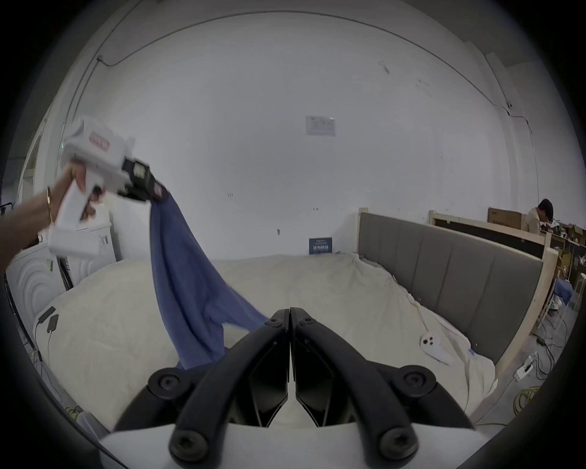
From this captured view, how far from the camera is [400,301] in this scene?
55.4 cm

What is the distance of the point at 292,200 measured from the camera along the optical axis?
3.993ft

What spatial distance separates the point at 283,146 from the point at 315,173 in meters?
0.297

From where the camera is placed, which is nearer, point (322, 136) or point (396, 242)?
point (396, 242)

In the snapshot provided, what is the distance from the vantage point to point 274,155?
3.750 feet

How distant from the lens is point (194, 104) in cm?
98.4

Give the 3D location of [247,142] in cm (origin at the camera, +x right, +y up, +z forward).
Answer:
(-32.6, 66.4, 110.5)

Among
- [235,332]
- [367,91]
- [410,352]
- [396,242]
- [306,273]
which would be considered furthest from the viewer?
[367,91]

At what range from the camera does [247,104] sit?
1.037m

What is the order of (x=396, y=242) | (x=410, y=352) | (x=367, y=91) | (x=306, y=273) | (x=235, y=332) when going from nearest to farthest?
1. (x=410, y=352)
2. (x=235, y=332)
3. (x=396, y=242)
4. (x=306, y=273)
5. (x=367, y=91)

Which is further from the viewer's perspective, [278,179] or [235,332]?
[278,179]

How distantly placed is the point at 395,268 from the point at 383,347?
0.456 meters

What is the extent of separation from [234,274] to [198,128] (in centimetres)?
112.1

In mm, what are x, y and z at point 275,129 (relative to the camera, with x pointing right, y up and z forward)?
(-130, 761, 1102)

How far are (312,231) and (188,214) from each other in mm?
959

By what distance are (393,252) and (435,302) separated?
0.340 meters

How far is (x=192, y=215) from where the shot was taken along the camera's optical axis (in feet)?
3.844

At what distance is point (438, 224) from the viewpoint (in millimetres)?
1251

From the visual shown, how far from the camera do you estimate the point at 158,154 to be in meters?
1.040

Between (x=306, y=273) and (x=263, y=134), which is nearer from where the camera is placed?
(x=306, y=273)

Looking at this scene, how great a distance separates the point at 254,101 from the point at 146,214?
126.3 centimetres

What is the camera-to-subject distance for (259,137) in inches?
43.52

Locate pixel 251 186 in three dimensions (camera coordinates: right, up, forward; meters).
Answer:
(-0.293, 0.346, 1.173)
